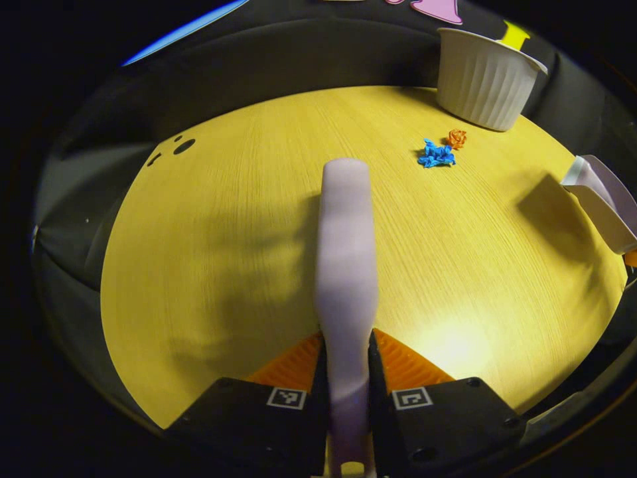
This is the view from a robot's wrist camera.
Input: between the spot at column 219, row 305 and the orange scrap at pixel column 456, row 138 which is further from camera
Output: the orange scrap at pixel column 456, row 138
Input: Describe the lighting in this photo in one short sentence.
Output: A bright glare reflects off the surface near the gripper, while the edges of the picture are very dark.
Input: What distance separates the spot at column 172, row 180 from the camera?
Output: 0.275 meters
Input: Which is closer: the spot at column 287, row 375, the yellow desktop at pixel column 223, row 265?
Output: the spot at column 287, row 375
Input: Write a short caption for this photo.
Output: Gripper holding a pale object over a tabletop
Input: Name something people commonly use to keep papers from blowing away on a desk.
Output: A paperweight
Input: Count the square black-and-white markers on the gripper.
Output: Two
